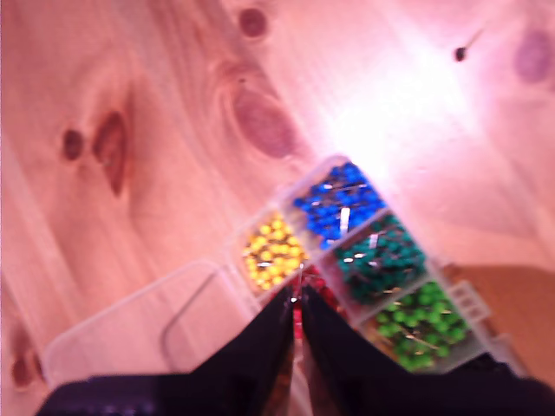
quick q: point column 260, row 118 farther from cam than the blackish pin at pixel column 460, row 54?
yes
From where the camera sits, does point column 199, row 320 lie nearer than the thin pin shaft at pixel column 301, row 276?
no
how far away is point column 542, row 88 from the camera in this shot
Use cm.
12.4 centimetres
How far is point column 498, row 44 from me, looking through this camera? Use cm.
12.8 centimetres
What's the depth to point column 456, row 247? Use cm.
13.4 centimetres
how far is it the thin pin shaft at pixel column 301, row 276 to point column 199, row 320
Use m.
0.057 metres
